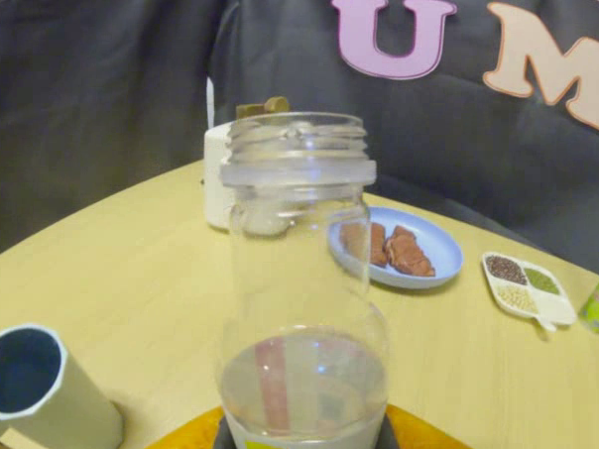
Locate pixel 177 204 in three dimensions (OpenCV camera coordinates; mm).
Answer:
(-219, -48, 558)

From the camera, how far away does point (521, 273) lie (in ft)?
1.330

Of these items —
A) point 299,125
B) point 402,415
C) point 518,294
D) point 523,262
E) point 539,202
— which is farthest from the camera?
point 539,202

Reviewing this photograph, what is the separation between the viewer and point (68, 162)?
1.814ft

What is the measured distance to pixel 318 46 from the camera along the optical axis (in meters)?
0.693

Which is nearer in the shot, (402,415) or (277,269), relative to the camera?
(277,269)

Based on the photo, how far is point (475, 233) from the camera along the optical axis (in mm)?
533

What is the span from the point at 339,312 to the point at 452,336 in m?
0.287

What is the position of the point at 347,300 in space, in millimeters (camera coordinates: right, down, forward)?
(13, 24, 86)

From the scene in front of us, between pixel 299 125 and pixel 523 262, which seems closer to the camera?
pixel 299 125

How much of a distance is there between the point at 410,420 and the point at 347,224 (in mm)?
97

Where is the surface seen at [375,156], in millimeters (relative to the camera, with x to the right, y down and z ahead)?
(185, -201, 782)

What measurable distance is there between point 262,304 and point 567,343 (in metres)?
0.435

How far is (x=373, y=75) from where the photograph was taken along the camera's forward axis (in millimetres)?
673

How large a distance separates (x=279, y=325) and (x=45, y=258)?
50.9 cm

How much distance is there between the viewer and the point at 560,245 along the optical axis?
57.9cm

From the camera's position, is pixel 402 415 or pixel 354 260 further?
pixel 402 415

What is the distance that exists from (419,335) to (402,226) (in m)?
0.239

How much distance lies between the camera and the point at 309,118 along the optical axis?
0.080 metres

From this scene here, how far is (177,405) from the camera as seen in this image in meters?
0.214

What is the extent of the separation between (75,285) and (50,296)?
4.3 centimetres

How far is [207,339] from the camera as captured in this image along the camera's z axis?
28.8cm

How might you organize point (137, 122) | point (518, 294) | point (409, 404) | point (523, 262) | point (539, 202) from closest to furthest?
point (409, 404) → point (518, 294) → point (523, 262) → point (539, 202) → point (137, 122)
